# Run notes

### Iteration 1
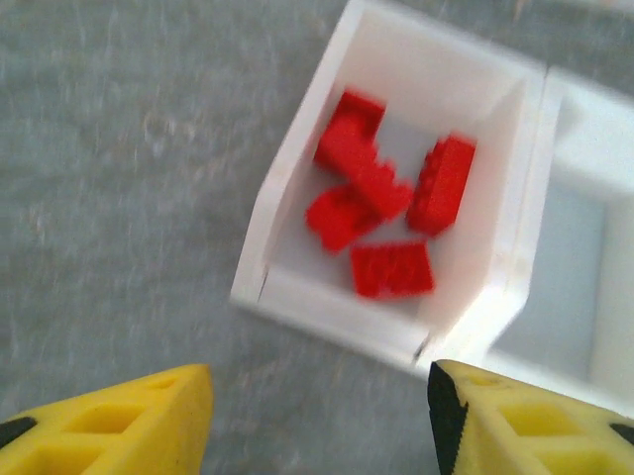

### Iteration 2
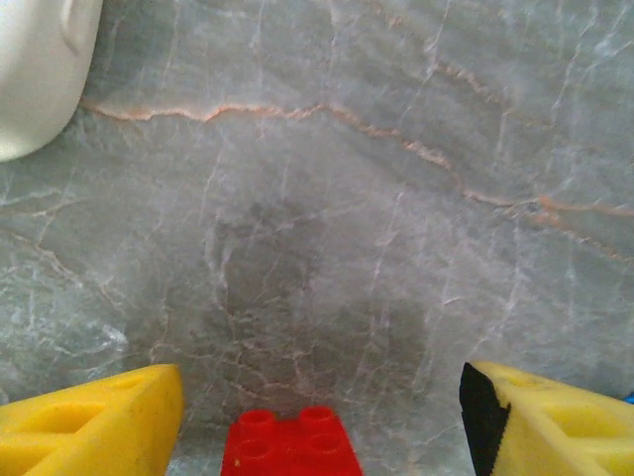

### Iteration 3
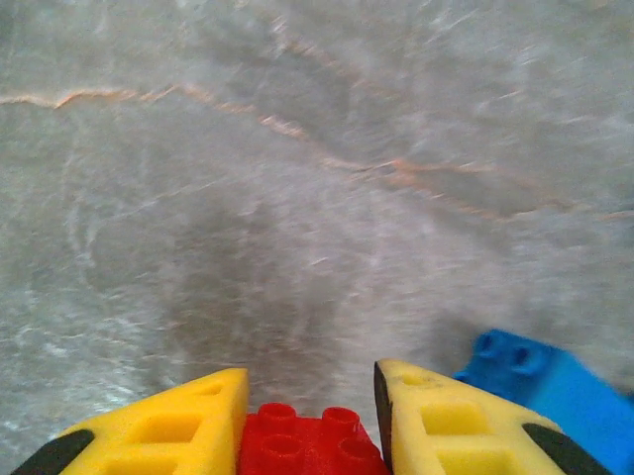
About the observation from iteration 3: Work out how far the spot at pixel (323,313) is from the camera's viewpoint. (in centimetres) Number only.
12.6
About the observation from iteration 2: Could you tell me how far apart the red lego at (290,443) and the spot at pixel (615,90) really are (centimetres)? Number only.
14.5
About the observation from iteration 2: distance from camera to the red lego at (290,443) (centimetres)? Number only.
9.4
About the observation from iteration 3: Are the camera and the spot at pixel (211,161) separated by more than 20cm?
no
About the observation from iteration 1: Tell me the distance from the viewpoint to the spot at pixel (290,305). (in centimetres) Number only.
20.5
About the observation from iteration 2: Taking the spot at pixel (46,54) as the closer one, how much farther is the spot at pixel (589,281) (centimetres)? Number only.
3.8
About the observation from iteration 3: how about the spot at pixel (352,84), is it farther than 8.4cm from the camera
yes
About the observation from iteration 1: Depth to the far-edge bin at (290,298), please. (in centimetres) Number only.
20.3
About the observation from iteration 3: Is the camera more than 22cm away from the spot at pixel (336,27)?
no
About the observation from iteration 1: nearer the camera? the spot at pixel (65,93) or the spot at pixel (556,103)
spot at pixel (556,103)
